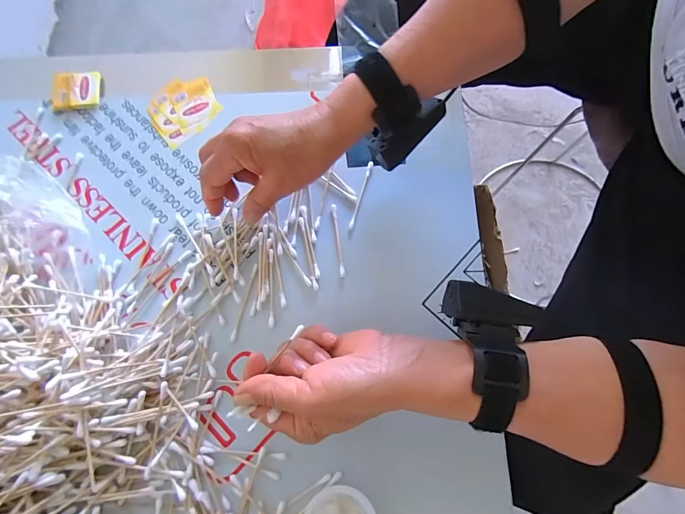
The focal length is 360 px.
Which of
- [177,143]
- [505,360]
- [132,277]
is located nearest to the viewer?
[505,360]

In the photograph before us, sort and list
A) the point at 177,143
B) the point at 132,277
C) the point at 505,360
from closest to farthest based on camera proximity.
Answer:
the point at 505,360 → the point at 132,277 → the point at 177,143

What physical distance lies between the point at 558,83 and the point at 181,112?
0.41 meters

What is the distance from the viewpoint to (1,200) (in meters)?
0.31

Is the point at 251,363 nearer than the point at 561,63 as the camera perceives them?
Yes

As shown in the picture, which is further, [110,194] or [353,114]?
[110,194]

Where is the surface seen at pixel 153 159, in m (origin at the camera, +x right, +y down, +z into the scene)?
(-0.193, -0.099, 0.367)

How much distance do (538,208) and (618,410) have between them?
696mm

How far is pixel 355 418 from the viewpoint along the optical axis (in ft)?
0.77

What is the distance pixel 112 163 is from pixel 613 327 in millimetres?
531

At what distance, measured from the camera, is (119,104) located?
384mm

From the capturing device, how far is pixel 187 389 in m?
0.31

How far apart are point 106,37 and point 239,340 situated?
1157 millimetres

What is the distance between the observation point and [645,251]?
1.198 feet

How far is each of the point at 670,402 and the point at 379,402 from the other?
0.18m

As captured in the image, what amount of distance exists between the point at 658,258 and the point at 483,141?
564 millimetres

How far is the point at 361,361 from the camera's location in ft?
0.80

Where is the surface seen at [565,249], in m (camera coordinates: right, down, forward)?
(0.498, -0.017, 0.803)

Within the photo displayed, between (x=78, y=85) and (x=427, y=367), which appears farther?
(x=78, y=85)

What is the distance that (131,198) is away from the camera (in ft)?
1.18

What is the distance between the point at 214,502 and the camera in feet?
0.94

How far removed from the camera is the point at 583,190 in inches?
32.30

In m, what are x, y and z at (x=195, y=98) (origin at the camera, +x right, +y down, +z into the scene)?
(-0.157, -0.169, 0.383)
